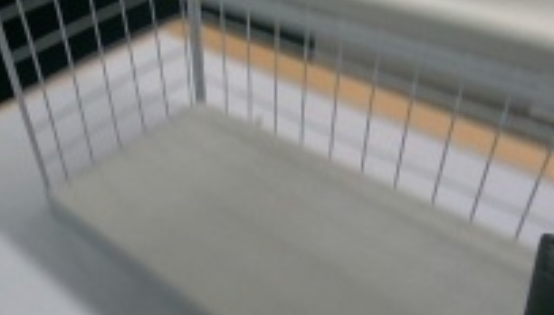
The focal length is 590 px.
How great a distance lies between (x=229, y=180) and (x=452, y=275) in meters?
0.151

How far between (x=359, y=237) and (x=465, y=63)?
0.216 metres

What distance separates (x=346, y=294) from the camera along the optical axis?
324mm

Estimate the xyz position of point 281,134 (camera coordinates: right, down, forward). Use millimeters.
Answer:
(1, -17, 467)

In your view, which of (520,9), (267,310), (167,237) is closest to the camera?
(520,9)

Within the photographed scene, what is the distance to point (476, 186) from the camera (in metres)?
0.416

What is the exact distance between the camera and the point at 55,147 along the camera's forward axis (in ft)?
1.493

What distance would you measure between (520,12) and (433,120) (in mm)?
333

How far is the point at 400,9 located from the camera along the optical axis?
0.526 feet

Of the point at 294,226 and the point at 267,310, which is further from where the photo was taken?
the point at 294,226

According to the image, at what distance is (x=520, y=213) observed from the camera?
1.286 feet

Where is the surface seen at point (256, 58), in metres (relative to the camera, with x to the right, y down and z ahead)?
(-0.021, -0.091, 0.565)

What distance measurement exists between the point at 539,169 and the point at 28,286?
0.346 meters

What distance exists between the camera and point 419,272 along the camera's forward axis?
337mm

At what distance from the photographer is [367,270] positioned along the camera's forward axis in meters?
0.339

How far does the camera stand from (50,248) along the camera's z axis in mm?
365

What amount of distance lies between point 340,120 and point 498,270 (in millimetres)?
181

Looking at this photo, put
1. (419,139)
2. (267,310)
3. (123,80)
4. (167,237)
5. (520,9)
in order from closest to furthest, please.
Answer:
(520,9) < (267,310) < (167,237) < (419,139) < (123,80)

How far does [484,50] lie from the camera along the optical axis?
0.151 meters

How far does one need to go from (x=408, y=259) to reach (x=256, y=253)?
0.280ft

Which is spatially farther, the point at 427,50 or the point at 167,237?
the point at 167,237

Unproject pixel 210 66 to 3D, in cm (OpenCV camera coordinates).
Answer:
(-6.3, -8.3, 55.4)

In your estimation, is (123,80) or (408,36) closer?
(408,36)
